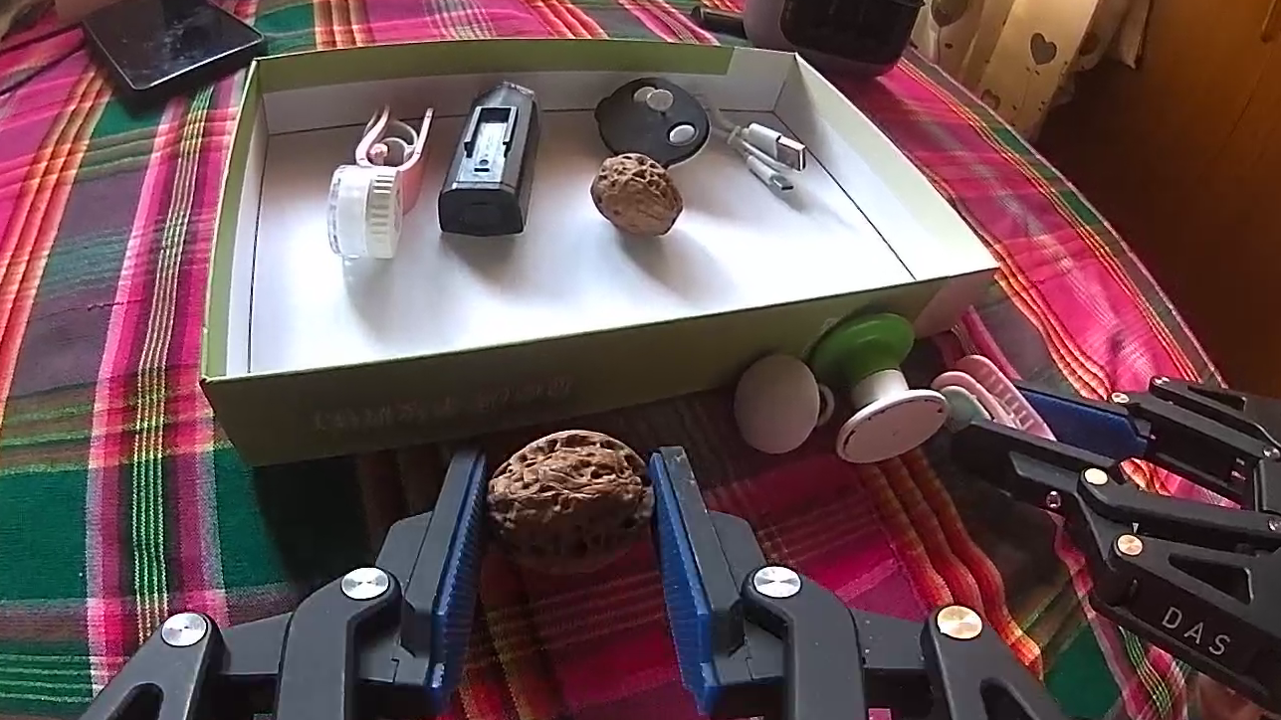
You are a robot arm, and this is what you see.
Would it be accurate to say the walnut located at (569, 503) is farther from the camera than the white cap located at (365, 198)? no
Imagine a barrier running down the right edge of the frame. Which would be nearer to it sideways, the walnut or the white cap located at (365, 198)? the walnut
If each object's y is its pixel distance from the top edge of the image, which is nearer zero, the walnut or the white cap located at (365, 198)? the white cap
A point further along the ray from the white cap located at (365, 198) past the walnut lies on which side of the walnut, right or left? right
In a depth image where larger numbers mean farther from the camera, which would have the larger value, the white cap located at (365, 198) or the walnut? the white cap
